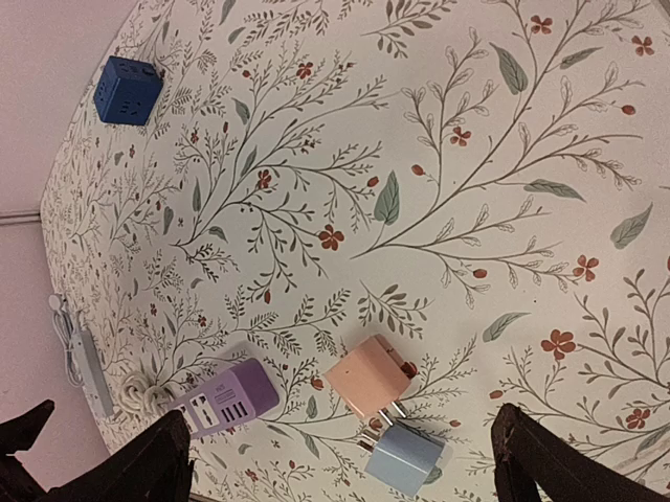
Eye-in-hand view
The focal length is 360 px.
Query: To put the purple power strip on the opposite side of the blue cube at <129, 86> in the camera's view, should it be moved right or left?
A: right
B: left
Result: B: left
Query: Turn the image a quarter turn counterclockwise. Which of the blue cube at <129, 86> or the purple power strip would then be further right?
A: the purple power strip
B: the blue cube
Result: A: the purple power strip
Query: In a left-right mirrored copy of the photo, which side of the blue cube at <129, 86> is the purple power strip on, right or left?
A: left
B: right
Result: A: left
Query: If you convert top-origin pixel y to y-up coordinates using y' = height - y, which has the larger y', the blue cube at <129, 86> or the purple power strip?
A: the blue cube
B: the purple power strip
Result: A: the blue cube
